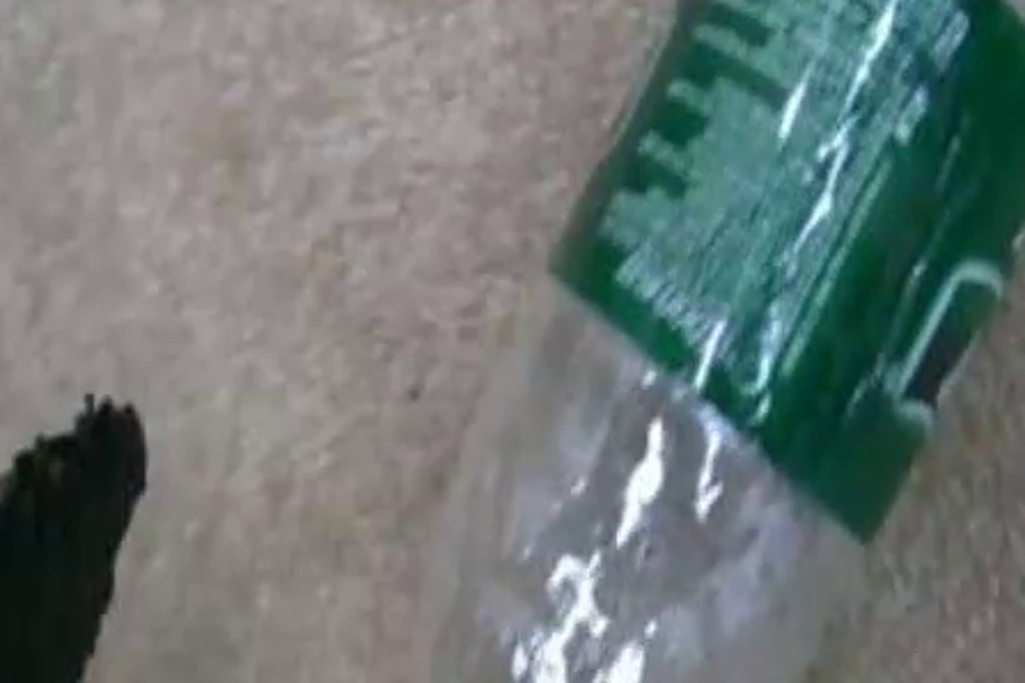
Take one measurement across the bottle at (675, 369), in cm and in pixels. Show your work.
Physical span ~ 5.6 cm
Endpoints: (541, 303), (900, 482)
Span in pixels = sqrt((900 - 541)**2 + (482 - 303)**2) = 401 px
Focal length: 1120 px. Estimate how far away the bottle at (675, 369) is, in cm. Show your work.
Distance from the camera = focal length * physical span / span in pixels = 1120 * 5.6 / 401 = 15.6 cm
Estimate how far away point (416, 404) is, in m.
0.225
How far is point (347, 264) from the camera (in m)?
0.231
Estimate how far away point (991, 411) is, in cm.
19.7
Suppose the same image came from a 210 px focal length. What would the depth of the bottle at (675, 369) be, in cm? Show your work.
Distance from the camera = focal length * physical span / span in pixels = 210 * 5.6 / 401 = 2.9 cm
